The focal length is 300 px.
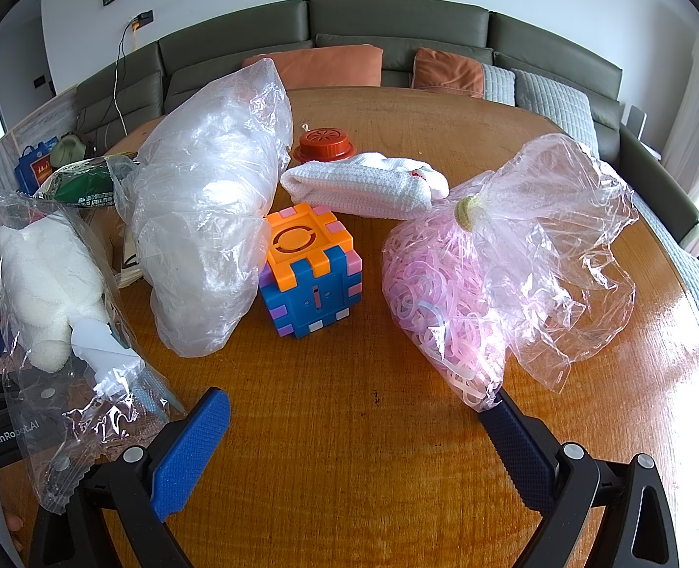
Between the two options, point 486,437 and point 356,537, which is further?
point 486,437

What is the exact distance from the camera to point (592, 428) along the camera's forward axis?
0.102m

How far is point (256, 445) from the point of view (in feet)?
0.361

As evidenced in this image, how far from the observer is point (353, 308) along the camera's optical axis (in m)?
0.153

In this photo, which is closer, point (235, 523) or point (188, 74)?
point (235, 523)

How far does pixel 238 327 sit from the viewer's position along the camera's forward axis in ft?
0.486

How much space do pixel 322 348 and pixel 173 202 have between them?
0.302ft

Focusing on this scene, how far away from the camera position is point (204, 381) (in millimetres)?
128

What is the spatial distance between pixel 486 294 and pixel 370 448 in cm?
7.7

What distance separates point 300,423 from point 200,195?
0.319ft

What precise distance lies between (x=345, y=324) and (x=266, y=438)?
66mm

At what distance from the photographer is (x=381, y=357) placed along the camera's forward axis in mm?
137

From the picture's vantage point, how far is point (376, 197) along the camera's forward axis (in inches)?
4.93

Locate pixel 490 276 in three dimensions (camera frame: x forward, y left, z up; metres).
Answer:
(0.108, -0.055, 0.003)

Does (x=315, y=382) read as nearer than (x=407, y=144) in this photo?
Yes

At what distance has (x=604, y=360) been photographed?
125 millimetres

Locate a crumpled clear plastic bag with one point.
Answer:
(208, 220)

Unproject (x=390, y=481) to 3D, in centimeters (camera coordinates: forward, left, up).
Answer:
(10.0, -1.6, -7.8)

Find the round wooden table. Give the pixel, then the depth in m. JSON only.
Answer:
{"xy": [355, 490], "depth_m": 0.098}
